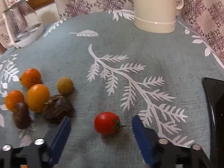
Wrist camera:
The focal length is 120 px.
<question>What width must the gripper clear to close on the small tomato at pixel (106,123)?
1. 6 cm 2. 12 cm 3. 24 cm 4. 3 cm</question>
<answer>4.</answer>
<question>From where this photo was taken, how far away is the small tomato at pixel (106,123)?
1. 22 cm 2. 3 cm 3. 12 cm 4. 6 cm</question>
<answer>3.</answer>
